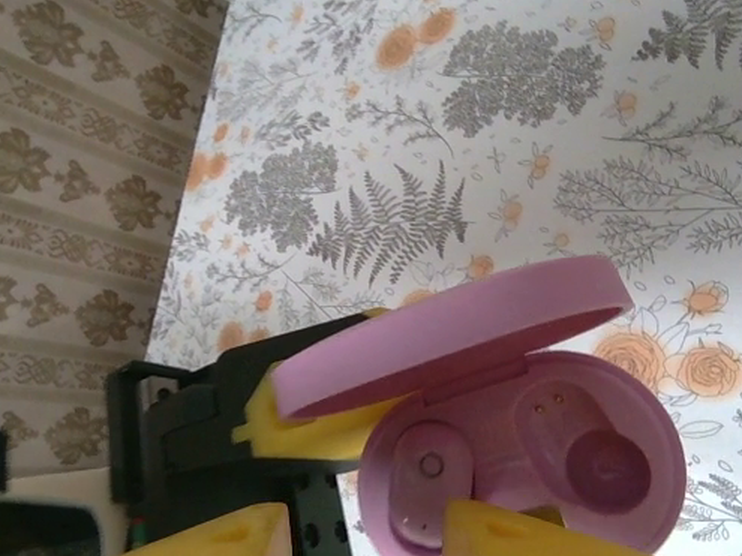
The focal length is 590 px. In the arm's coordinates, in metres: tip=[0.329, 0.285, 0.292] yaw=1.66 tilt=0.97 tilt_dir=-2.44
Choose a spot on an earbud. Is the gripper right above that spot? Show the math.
Earbud: pixel (433, 463)
Where the gripper would land: (425, 522)
Error right in the picture ≈ 0.002 m
Error up in the picture ≈ 0.011 m
Picture right, in the arm's axes = (cos(yaw), sin(yaw)) = (cos(1.66), sin(1.66)) = (-0.089, 0.996)
Picture up, in the arm's axes = (-sin(yaw), cos(yaw)) = (-0.996, -0.089)
Move = error right · picture right + error up · picture up = 0.002 · (-0.089, 0.996) + 0.011 · (-0.996, -0.089) = (-0.011, 0.001) m
New position = tip + move = (0.329, 0.285) + (-0.011, 0.001) = (0.318, 0.286) m
Distance to move = √((-0.011)² + 0.001²) = 0.011 m
Lined up (within 0.02 m)? 0.011 < 0.02, so yes
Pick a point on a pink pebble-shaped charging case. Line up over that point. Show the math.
Pink pebble-shaped charging case: pixel (516, 426)
Where the gripper would land: (425, 522)
Error right in the picture ≈ 0.016 m
Error up in the picture ≈ 0.017 m
Picture right, in the arm's axes = (cos(yaw), sin(yaw)) = (cos(1.66), sin(1.66)) = (-0.089, 0.996)
Picture up, in the arm's axes = (-sin(yaw), cos(yaw)) = (-0.996, -0.089)
Move = error right · picture right + error up · picture up = 0.016 · (-0.089, 0.996) + 0.017 · (-0.996, -0.089) = (-0.018, 0.014) m
New position = tip + move = (0.329, 0.285) + (-0.018, 0.014) = (0.311, 0.299) m
Distance to move = √((-0.018)² + 0.014²) = 0.023 m
Lined up already (within 0.02 m)? 0.023 ≥ 0.02, so no
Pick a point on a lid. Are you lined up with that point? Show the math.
Lid: pixel (477, 327)
Where the gripper would land: (425, 522)
Error right in the picture ≈ 0.027 m
Error up in the picture ≈ 0.027 m
Picture right, in the arm's axes = (cos(yaw), sin(yaw)) = (cos(1.66), sin(1.66)) = (-0.089, 0.996)
Picture up, in the arm's axes = (-sin(yaw), cos(yaw)) = (-0.996, -0.089)
Move = error right · picture right + error up · picture up = 0.027 · (-0.089, 0.996) + 0.027 · (-0.996, -0.089) = (-0.029, 0.024) m
New position = tip + move = (0.329, 0.285) + (-0.029, 0.024) = (0.300, 0.309) m
Distance to move = √((-0.029)² + 0.024²) = 0.038 m
Lined up (within 0.02 m)? 0.038 ≥ 0.02, so no
